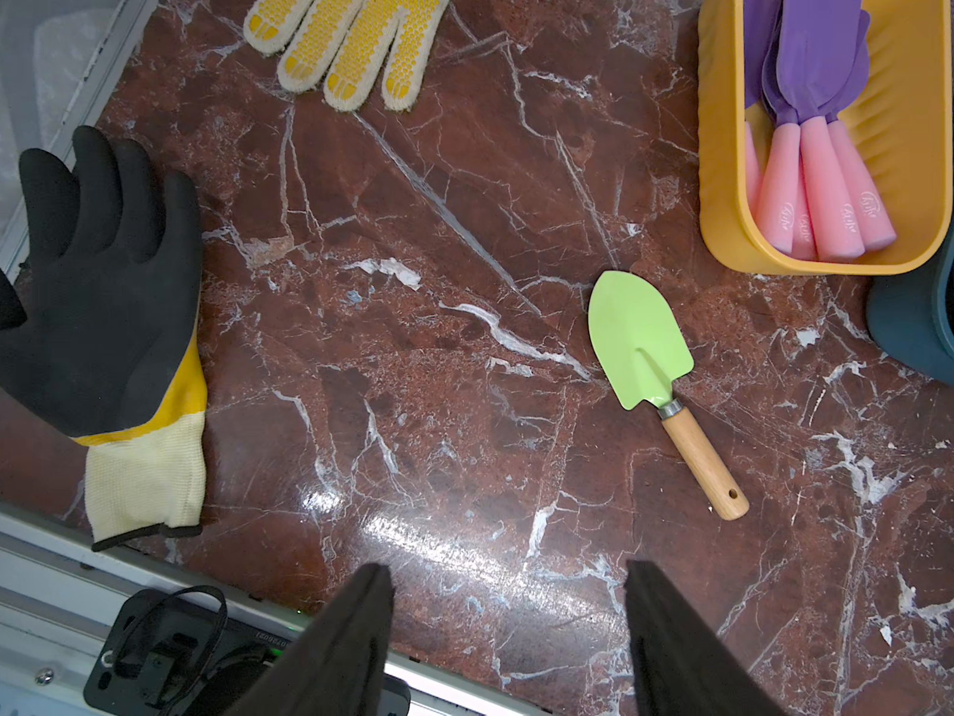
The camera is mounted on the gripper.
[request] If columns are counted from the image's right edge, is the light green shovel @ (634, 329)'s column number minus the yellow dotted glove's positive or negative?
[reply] negative
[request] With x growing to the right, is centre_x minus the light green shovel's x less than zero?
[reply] yes
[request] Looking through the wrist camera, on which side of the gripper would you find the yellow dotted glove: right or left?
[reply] left
